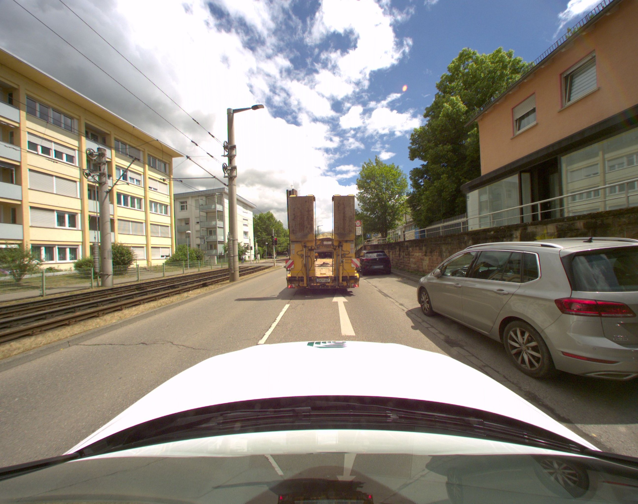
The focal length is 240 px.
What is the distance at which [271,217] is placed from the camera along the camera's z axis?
66.2 metres

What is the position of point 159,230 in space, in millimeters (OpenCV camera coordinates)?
(-19505, -2389, 28456)

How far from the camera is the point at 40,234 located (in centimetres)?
1736

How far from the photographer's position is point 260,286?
11.0 metres

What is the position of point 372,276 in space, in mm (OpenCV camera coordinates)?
(2886, 1504, 14069)

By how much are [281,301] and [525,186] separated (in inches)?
414

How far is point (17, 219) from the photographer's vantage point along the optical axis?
16.3 m

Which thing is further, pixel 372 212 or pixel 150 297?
pixel 372 212

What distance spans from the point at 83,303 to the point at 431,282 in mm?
12237

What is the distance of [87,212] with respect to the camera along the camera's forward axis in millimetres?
20292

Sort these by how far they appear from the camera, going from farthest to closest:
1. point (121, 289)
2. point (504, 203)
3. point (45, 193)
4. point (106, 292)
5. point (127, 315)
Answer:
point (45, 193) > point (121, 289) > point (106, 292) > point (504, 203) > point (127, 315)

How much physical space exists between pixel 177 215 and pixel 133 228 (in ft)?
83.4

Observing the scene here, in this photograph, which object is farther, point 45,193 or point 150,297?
point 45,193

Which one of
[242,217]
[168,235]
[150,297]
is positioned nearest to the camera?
[150,297]

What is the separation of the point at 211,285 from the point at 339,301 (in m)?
8.41

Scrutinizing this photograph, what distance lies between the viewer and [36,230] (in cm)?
1712

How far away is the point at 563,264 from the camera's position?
249 centimetres

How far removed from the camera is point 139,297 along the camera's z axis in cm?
1001

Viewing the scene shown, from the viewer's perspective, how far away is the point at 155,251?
2764cm

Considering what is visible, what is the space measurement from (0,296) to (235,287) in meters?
8.67

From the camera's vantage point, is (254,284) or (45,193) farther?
(45,193)

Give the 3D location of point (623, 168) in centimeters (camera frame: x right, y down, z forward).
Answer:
(864, -235, 688)

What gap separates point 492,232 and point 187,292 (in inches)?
459
